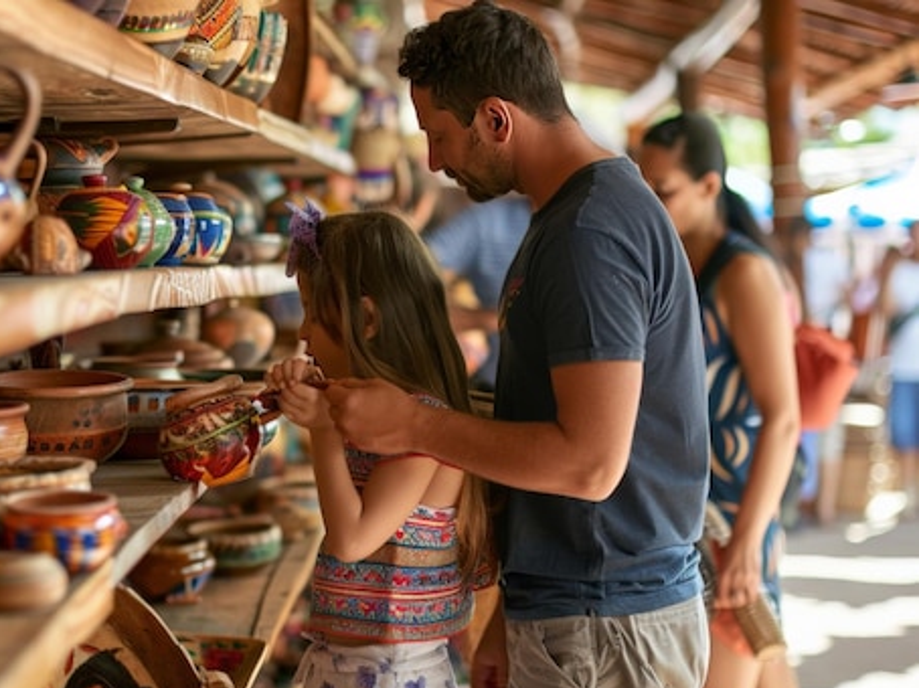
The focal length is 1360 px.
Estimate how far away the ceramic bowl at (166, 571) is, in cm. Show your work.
Edges: (203, 537), (148, 601)
Physical span ≈ 19.3 cm
Span in the image = sqrt((203 - 148)^2 + (601 - 537)^2) = 84 px
Distance = focal length * physical span / span in the image = 1360 * 19.3 / 84 = 312.5 cm
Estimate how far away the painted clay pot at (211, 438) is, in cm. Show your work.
Edges: (159, 434), (275, 434)
Physical span ≈ 18.5 cm
Span in the image = 275 - 159 = 116 px
Distance = focal length * physical span / span in the image = 1360 * 18.5 / 116 = 216.9 cm
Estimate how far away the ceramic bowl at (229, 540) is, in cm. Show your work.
Edges: (189, 533), (278, 524)
Physical span ≈ 22.7 cm
Span in the image = sqrt((278 - 189)^2 + (533 - 524)^2) = 89 px
Distance = focal length * physical span / span in the image = 1360 * 22.7 / 89 = 346.9 cm
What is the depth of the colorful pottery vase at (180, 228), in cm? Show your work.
Edges: (175, 192), (175, 266)
Physical span ≈ 12.3 cm
Span in the image = 266 - 192 = 74 px
Distance = focal length * physical span / span in the image = 1360 * 12.3 / 74 = 226.1 cm
